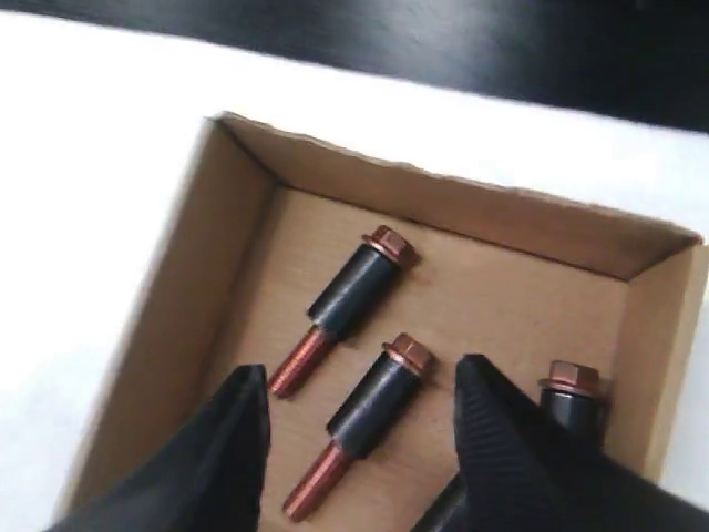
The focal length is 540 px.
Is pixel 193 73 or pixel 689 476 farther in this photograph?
pixel 193 73

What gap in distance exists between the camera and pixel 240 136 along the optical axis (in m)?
0.206

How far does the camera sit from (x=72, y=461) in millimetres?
220

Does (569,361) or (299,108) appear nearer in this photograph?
(569,361)

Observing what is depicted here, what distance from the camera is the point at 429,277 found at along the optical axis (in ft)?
0.722

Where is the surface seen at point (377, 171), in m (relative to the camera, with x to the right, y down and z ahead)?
(0.007, -0.025, 0.193)

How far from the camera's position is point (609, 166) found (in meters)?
0.220

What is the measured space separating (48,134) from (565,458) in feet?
0.879

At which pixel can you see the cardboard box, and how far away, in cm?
(444,204), 19.8 cm

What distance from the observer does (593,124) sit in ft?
0.740

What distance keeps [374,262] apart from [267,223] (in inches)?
2.25

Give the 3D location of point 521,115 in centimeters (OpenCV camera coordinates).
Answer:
(6.9, -5.4, 23.1)

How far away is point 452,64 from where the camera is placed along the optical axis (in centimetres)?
24.2

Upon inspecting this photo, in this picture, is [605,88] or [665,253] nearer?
[665,253]

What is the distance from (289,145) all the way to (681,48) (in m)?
0.170

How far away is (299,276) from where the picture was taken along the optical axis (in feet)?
0.751

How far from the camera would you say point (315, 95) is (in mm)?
248

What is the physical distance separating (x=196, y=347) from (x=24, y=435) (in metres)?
0.083
